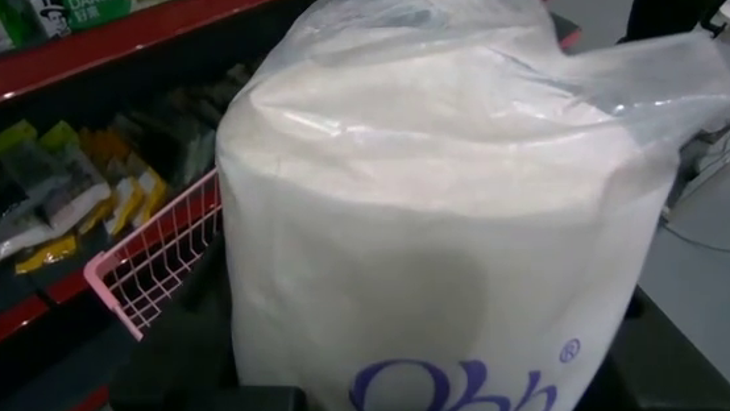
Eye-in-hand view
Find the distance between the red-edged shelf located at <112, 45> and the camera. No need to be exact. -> 0.57 meters
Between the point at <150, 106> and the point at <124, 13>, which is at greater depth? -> The point at <150, 106>
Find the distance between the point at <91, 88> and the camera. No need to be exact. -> 0.90 meters
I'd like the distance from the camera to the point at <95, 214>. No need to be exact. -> 0.82 meters
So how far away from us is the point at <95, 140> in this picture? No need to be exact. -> 0.90 meters
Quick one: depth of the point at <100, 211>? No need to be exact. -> 0.82 meters
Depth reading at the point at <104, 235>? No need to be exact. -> 0.83 meters
